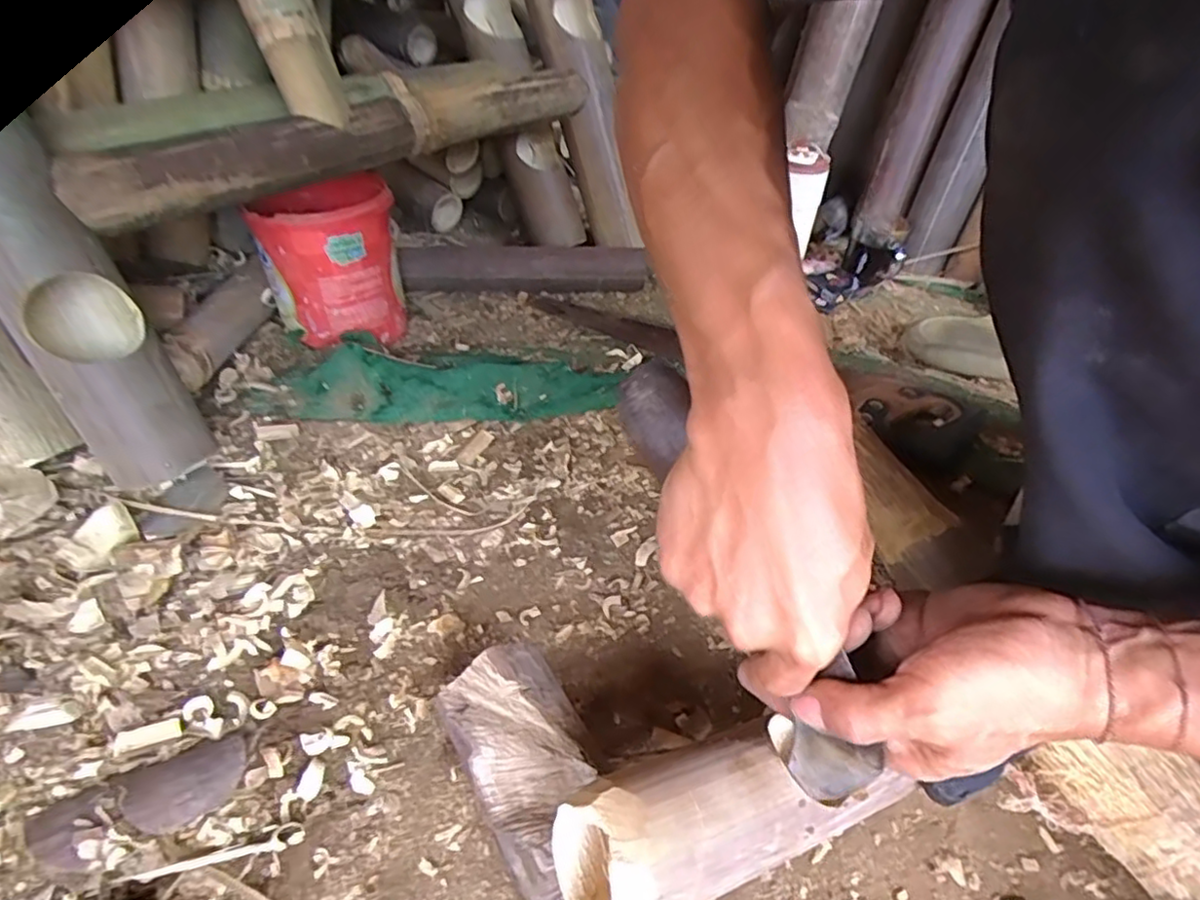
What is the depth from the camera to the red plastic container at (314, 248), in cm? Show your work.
Edge pixels: (343, 176), (384, 343)
True span parallel to the image plane ~ 18.2 cm
Apparent span = sqrt((384 - 343)**2 + (343 - 176)**2) = 172 px
Focal length ~ 640 px
Depth = focal length * true span / apparent span = 640 * 18.2 / 172 = 67.7 cm
